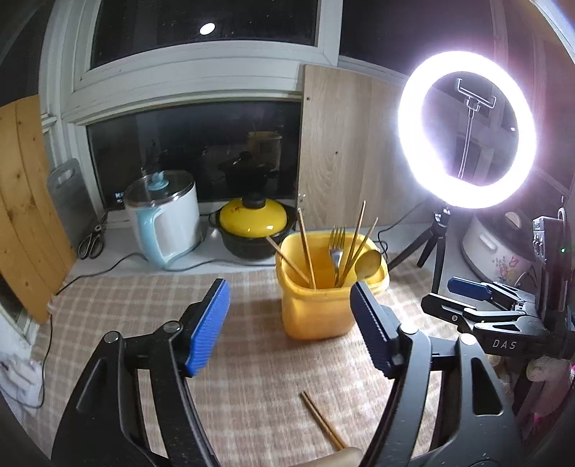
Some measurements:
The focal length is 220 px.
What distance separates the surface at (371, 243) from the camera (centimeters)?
31.4 centimeters.
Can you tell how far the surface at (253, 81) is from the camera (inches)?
15.7 inches.
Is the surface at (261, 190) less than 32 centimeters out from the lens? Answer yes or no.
No.
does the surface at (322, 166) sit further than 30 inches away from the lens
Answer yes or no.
No.
